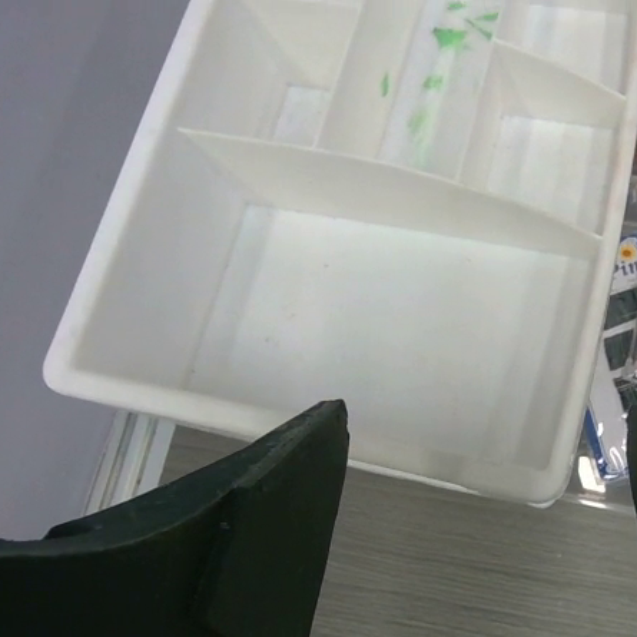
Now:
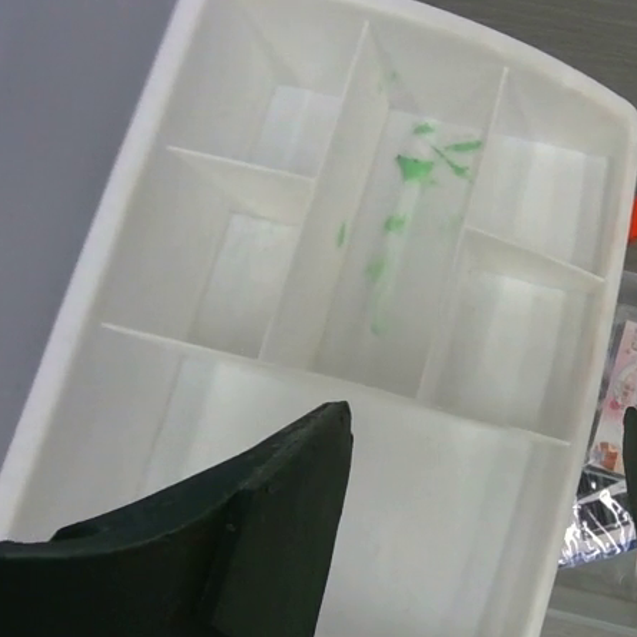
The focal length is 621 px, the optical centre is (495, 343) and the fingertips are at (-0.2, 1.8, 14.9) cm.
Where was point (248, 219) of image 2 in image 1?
[302, 89]
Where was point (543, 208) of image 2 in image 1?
[568, 57]
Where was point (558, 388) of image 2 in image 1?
[590, 208]
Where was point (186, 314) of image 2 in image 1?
[249, 136]
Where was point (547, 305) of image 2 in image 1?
[576, 141]
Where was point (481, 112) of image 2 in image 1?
out of view
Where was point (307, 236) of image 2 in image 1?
[350, 64]
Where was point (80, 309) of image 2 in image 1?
[161, 113]
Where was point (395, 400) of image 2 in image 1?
[438, 219]
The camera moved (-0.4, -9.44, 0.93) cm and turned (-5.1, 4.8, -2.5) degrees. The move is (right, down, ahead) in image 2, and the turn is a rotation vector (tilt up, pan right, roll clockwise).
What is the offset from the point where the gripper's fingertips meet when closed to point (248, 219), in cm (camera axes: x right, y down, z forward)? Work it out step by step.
Same point in image 1: (302, 89)
Lens distortion: small
Without the rotation = (302, 89) rotated by (5.1, -4.8, 2.5) degrees = (247, 3)
Shift in y = 3 - 219 = -216 px
Pixels from centre = 3 - 343 = -340 px
Depth = (focal length * move down - pixels from centre * move ahead) / shift = (621 * (-9.44) - (-340) * 0.93) / (-216) = (-5862.24 - (-316.2)) / (-216) = -5546.04 / (-216) = 25.7 cm
Right of the camera = (x - centre x) * depth / focal length = (248 - 495) * 25.7 / 621 = -10.2 cm
Down from the camera = (y - centre y) * depth / focal length = (219 - 343) * 25.7 / 621 = -5.1 cm
Offset = (right, down, depth) - fingertips = (-10.2, -5.1, 25.7) - (-0.2, 1.8, 14.9) = (-10.0, -6.9, 10.8) cm
Between the fingers? no
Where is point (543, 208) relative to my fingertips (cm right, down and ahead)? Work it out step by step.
Same point in image 1: (568, 57)
Lens distortion: small
Without the rotation = (568, 57) rotated by (5.1, -4.8, 2.5) degrees = (532, -8)
Shift in y = -8 - 208 = -216 px
Pixels from centre = -8 - 343 = -351 px
Depth = (focal length * move down - pixels from centre * move ahead) / shift = (621 * (-9.44) - (-351) * 0.93) / (-216) = (-5862.24 - (-326.43)) / (-216) = -5535.81 / (-216) = 25.6 cm
Right of the camera = (x - centre x) * depth / focal length = (543 - 495) * 25.6 / 621 = 2.0 cm
Down from the camera = (y - centre y) * depth / focal length = (208 - 343) * 25.6 / 621 = -5.6 cm
Offset = (right, down, depth) - fingertips = (2.0, -5.6, 25.6) - (-0.2, 1.8, 14.9) = (2.2, -7.4, 10.7) cm
Between the fingers? no
